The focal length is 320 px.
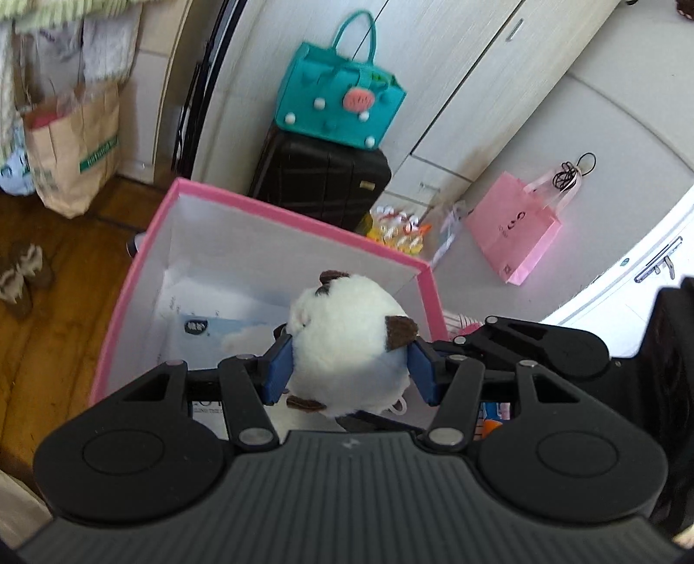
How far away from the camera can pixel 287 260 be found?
244 mm

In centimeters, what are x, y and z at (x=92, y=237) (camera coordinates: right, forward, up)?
(-86.0, 82.9, 10.2)

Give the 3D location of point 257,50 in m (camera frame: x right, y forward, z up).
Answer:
(-0.246, 0.704, 0.586)

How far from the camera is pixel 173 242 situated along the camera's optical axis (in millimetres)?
221

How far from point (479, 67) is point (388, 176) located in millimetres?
488

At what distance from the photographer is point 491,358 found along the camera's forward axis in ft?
0.535

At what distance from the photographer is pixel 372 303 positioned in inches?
6.12

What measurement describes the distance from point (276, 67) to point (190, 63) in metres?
0.389

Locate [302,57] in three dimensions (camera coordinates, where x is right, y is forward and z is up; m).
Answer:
(-0.103, 0.599, 0.461)

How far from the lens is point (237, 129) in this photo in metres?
0.889

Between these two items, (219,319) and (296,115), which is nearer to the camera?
(219,319)

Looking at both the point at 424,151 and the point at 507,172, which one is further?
the point at 424,151

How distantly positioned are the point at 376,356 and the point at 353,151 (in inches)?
31.01

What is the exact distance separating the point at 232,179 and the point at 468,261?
0.921 metres

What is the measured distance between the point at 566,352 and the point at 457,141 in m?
1.080

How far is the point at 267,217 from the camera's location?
213 millimetres

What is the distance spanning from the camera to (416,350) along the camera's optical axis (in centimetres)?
13.8

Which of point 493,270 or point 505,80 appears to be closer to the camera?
point 505,80

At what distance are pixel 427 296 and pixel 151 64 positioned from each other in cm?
106.1

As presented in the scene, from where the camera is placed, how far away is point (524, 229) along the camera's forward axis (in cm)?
90.4

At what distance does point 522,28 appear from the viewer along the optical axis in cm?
70.2

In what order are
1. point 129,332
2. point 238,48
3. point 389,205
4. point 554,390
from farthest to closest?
1. point 389,205
2. point 238,48
3. point 129,332
4. point 554,390

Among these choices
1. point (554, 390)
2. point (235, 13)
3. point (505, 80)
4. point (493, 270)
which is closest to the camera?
point (554, 390)
